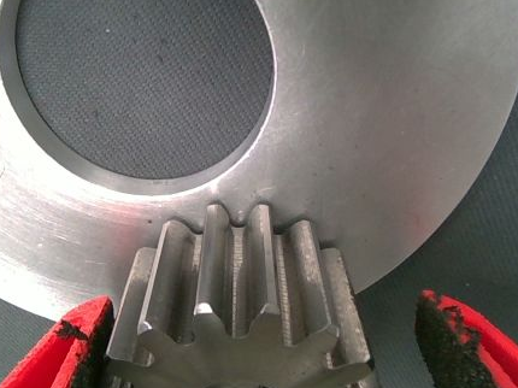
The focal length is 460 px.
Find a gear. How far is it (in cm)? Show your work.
Location: (240, 364)
Edges: (110, 341), (365, 341)
Apparent size = 365 − 110 = 255 px
Real size ≈ 4.3 cm
Depth = focal length × real size / apparent size = 460 × 4.3 / 255 = 7.8 cm
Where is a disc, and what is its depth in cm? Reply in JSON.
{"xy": [377, 117], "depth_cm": 8.6}
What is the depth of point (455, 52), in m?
0.080
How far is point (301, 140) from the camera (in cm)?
9.0
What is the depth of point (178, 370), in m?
0.077
